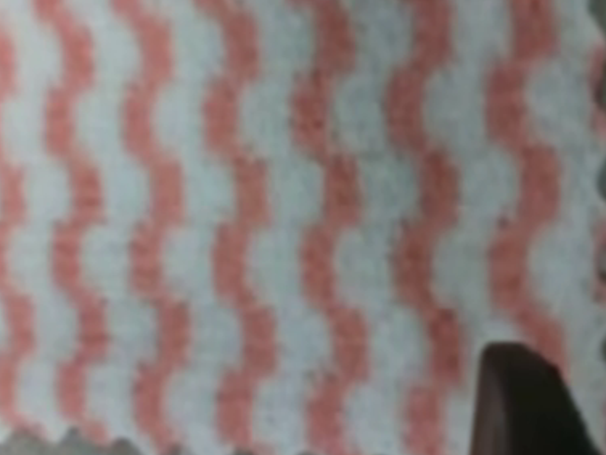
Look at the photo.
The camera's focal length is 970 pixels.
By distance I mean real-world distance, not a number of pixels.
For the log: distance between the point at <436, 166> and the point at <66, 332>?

The distance is about 68 mm.

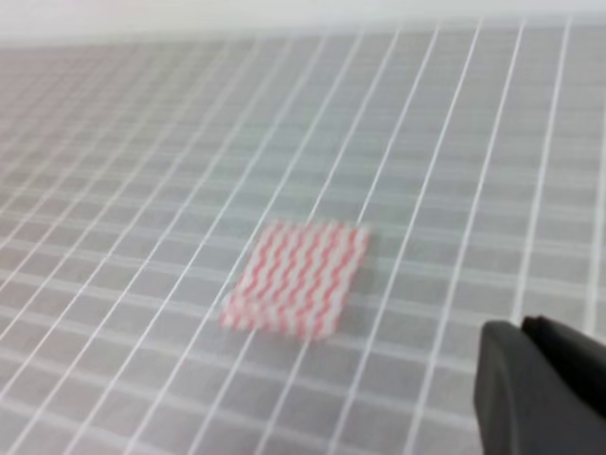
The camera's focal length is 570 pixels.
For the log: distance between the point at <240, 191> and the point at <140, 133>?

The distance is about 191 mm.

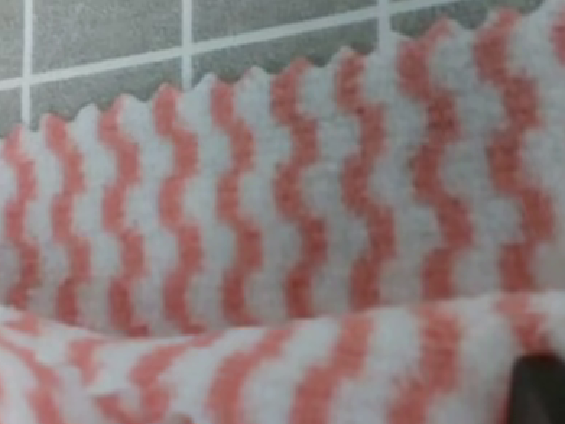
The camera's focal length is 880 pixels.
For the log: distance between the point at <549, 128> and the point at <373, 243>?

The distance is about 39 mm.

